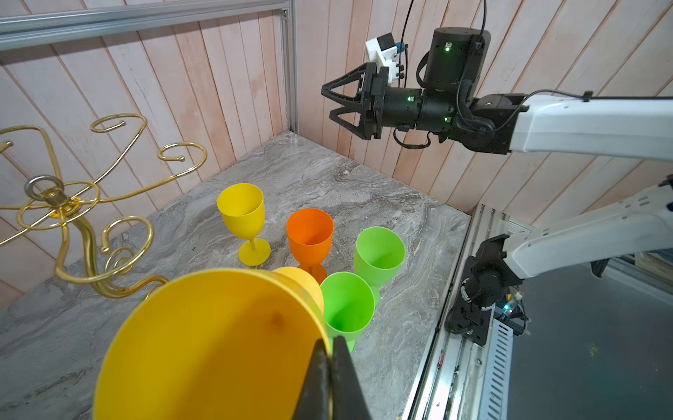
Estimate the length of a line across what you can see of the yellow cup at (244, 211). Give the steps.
Physical span: about 18.4 cm
Edges: (233, 184), (265, 260)
Span in pixels = sqrt((265 - 233)^2 + (260 - 184)^2) = 82 px
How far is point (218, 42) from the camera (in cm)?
60.4
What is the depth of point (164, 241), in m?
0.567
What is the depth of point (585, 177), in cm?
55.5
